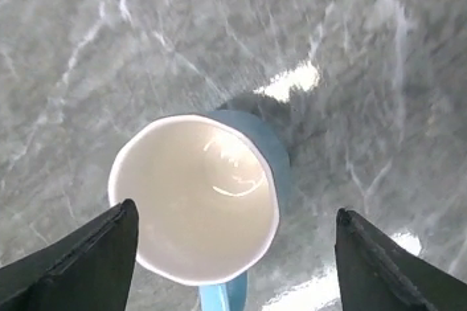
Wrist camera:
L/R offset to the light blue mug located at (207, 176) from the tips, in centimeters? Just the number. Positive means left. 2.8
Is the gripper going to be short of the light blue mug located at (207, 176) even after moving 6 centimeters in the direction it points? Yes.
